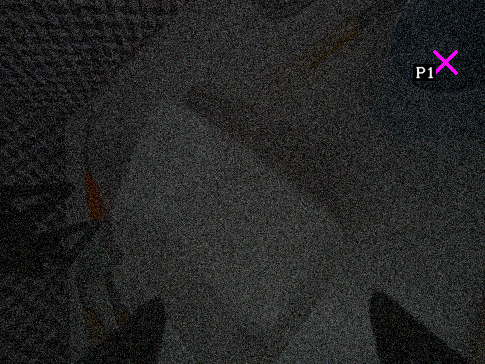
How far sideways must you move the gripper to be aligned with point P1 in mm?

right: 189 mm

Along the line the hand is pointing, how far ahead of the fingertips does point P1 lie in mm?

174 mm

